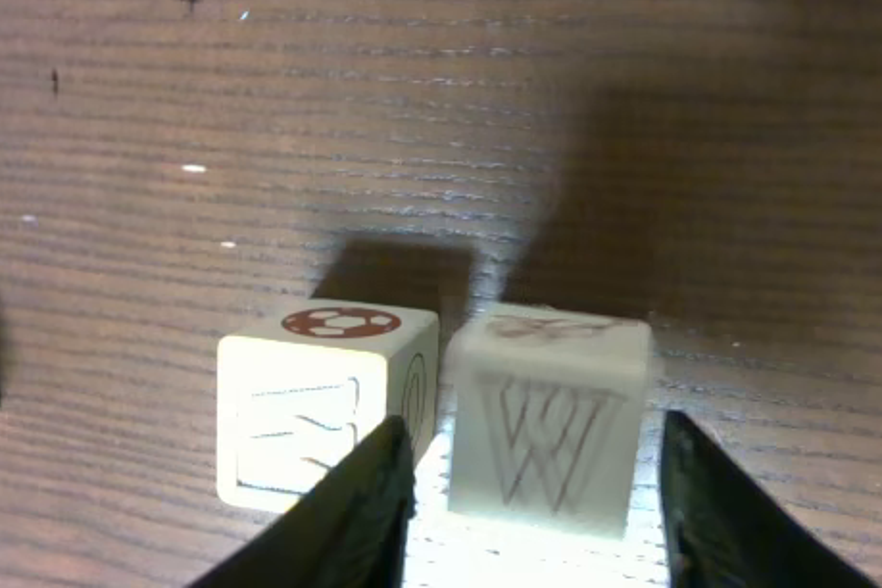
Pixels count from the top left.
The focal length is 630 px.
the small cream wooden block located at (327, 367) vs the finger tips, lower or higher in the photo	higher
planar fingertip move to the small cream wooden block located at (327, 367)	left by 0.031 metres; up by 0.011 metres
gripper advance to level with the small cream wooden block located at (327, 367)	0.010 metres
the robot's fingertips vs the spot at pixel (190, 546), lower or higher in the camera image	higher
